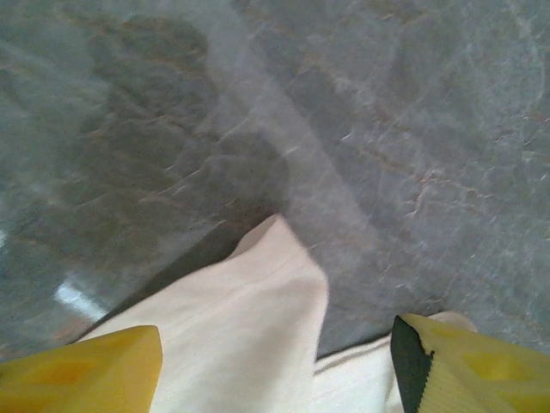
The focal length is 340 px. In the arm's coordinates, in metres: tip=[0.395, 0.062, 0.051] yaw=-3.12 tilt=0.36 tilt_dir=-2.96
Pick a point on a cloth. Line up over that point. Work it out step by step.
Cloth: at (239, 322)
Going straight down, the gripper lands at: (244, 273)
Gap right in the image ≈ -0.003 m
Gap up in the image ≈ -0.023 m
Image right, in the arm's axes = (cos(yaw), sin(yaw)) = (cos(-3.12), sin(-3.12)) = (-1.000, -0.022)
Image up, in the arm's axes = (-sin(yaw), cos(yaw)) = (0.022, -1.000)
Move = gap right · image right + gap up · image up = -0.003 · (-1.000, -0.022) + (-0.023) · (0.022, -1.000) = (0.002, 0.023) m
New position = tip + move = (0.395, 0.062) + (0.002, 0.023) = (0.397, 0.085) m
Distance to move = √(0.002² + 0.023²) = 0.023 m
Lined up before moving (within 0.02 m)? 0.023 ≥ 0.02, so no
